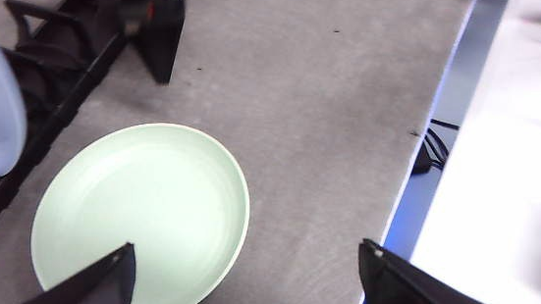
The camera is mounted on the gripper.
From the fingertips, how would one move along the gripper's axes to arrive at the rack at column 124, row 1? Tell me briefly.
Move 0.108 m left, 0.070 m up and 0.301 m forward.
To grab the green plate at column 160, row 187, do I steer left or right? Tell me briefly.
Left.
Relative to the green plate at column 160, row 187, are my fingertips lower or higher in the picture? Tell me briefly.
In the picture, the fingertips appear lower than the green plate at column 160, row 187.
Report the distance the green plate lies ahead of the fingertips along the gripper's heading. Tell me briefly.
Around 0.292 m forward.
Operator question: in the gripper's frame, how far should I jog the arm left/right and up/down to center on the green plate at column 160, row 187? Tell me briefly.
The gripper should go 0.087 m left and 0.103 m down.
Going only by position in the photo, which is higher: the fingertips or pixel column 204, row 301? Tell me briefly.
The fingertips are higher in the photo.
